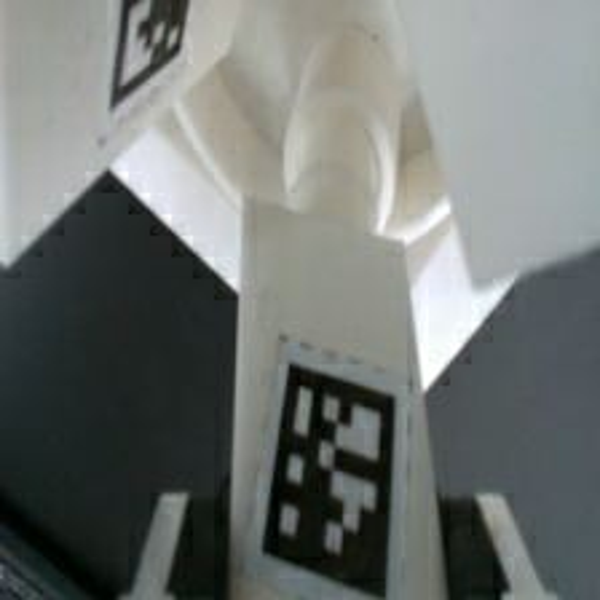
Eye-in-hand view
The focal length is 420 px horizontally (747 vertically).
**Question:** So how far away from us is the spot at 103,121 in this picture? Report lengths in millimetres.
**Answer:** roughly 78mm

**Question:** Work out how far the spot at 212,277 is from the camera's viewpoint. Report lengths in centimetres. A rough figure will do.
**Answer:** roughly 20cm

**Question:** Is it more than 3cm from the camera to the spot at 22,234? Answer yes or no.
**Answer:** yes

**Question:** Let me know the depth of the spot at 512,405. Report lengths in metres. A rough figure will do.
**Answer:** roughly 0.18m

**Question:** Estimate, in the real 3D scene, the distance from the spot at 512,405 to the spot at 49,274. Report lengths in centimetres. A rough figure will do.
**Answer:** roughly 23cm

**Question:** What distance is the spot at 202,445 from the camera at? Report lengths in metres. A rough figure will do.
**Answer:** roughly 0.26m

